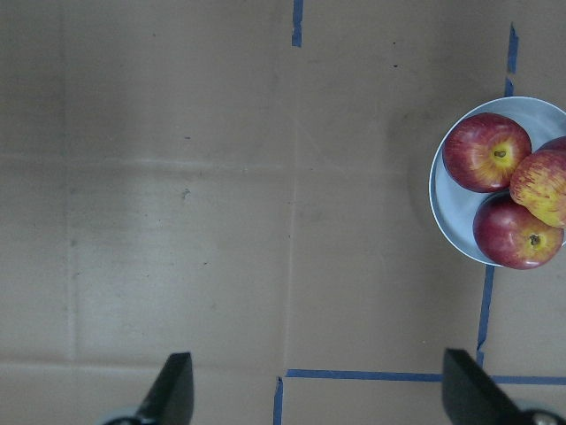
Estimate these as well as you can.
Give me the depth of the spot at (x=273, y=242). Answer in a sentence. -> From the lens, the spot at (x=273, y=242) is about 46.1 cm away.
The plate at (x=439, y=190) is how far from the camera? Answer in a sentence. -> From where the picture was taken, the plate at (x=439, y=190) is about 44.4 cm away.
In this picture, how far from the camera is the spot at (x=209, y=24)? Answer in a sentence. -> The range from the camera to the spot at (x=209, y=24) is 43.2 cm.
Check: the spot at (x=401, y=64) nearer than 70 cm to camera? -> Yep.
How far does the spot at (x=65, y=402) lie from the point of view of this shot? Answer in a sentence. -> From the lens, the spot at (x=65, y=402) is about 48.2 cm away.
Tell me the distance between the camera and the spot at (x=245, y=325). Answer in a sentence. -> The spot at (x=245, y=325) has a depth from the camera of 47.2 cm.
